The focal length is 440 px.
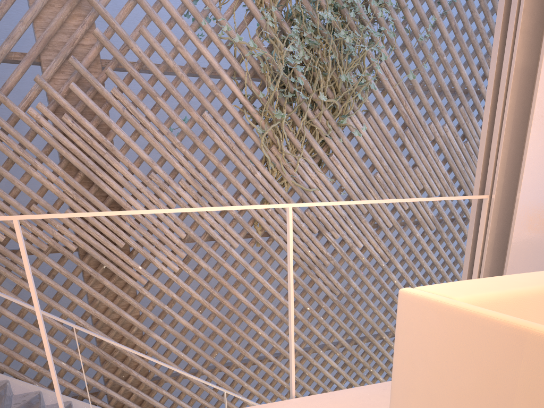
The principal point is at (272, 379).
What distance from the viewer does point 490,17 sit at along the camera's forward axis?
2615 mm

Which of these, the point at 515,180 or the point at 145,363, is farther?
the point at 145,363

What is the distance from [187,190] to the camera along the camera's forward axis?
87.2 inches

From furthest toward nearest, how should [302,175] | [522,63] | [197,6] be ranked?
[197,6] → [302,175] → [522,63]

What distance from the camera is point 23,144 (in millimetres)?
1868

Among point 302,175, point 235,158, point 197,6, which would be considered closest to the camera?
point 235,158

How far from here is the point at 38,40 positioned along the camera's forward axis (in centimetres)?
182

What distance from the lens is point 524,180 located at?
3.49ft

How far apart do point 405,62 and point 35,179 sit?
2.62 m

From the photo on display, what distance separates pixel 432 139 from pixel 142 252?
1932 mm

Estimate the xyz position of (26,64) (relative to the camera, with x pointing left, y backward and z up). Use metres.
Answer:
(1.03, -1.83, 1.32)

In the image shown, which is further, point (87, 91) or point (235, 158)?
point (235, 158)

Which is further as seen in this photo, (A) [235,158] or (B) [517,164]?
(A) [235,158]

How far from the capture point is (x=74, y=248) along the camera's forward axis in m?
2.08

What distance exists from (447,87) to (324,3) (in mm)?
932

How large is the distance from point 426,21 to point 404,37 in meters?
0.17

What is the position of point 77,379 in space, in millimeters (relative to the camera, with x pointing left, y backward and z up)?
(1045, -2346, 1)

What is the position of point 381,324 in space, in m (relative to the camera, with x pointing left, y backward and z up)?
(-1.16, -4.65, 0.58)

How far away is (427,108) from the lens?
8.68 feet

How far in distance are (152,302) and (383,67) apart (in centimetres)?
184

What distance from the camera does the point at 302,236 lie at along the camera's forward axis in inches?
101

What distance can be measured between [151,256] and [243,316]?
0.62 m

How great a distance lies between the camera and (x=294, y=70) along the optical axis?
2244 millimetres
